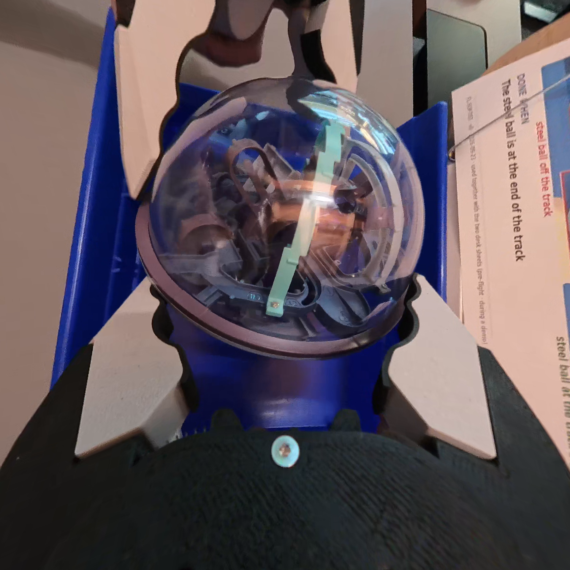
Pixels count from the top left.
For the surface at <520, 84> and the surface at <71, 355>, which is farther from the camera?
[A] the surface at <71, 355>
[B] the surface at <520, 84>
B
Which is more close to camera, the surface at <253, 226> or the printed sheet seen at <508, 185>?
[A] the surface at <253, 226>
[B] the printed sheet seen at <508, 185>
A
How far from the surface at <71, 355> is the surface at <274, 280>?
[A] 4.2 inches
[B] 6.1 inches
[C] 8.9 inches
A
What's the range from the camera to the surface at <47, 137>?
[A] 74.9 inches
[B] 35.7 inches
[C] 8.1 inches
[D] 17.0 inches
C
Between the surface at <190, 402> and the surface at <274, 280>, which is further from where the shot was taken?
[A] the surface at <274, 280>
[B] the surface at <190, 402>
A
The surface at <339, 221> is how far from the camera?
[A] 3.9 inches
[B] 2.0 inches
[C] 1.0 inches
A
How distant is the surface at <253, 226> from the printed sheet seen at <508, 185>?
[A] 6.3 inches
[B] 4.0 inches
A
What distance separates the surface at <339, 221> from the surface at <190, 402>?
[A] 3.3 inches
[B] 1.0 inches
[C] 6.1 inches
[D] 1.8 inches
A
